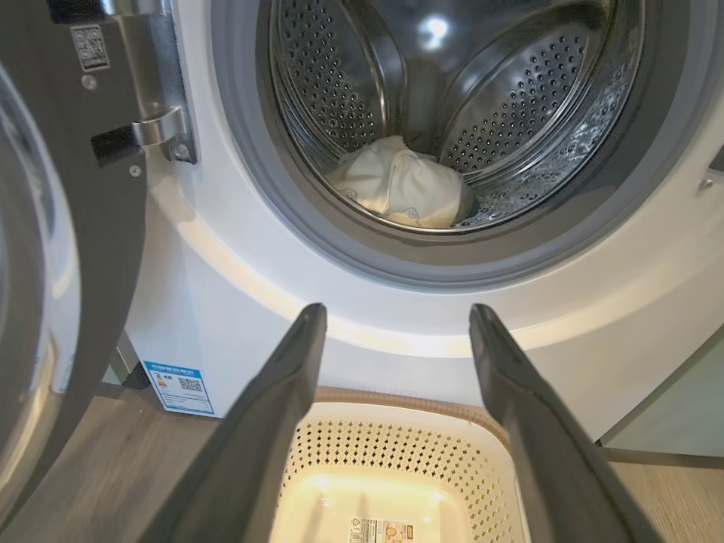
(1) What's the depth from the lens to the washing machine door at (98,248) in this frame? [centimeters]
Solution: 24.0 cm
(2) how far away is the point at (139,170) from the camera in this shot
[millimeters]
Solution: 248 mm
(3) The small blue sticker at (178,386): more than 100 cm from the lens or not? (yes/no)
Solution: no
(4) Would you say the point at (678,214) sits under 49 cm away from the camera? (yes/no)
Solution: yes
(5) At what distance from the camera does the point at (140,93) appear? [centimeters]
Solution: 23.6 cm
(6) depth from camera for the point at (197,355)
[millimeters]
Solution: 441 mm
